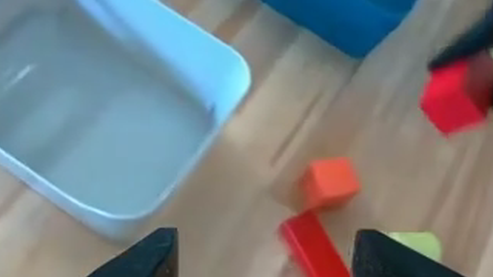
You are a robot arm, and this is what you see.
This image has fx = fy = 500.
If the picture were flipped upside down, would the small deep red block seen at (304,233) be below the orange-red block seen at (330,180)?
=> no
If a printed copy of the photo were rotated by 180 degrees twice, where would the orange-red block seen at (330,180) be, left or right?
=> right
Is there more horizontal room between the orange-red block seen at (330,180) and the right edge of the photo than between it and the left edge?
=> no
